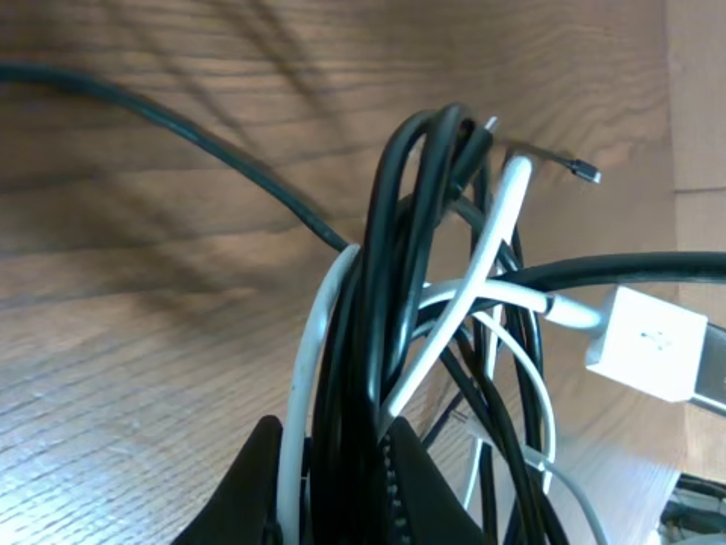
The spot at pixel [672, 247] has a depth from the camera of 649 millimeters.
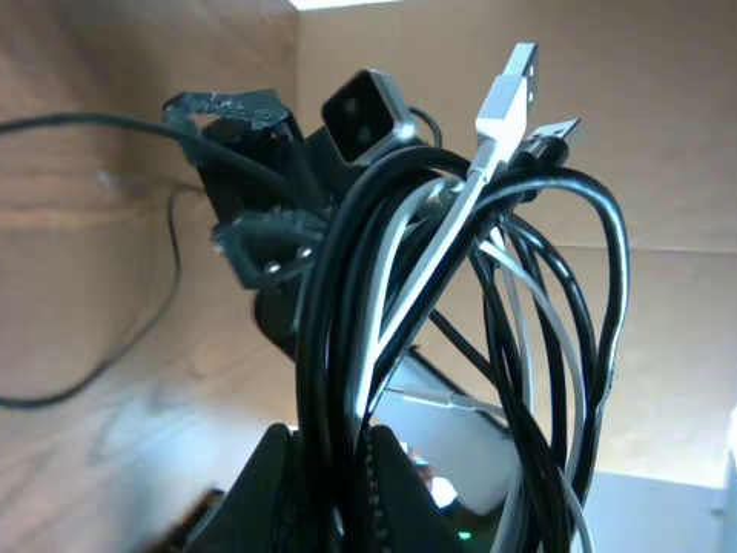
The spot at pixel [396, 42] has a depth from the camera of 871 millimeters.
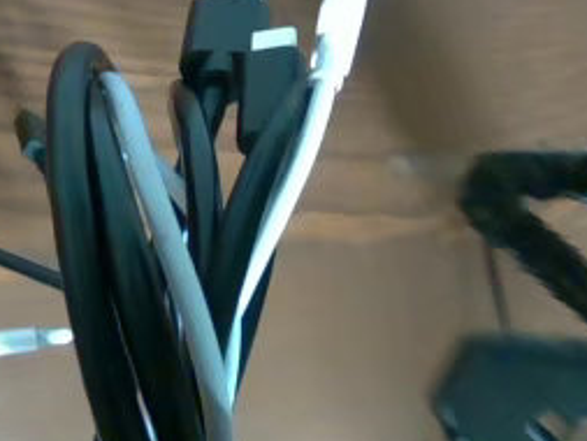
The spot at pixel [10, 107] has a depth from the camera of 280 millimeters.
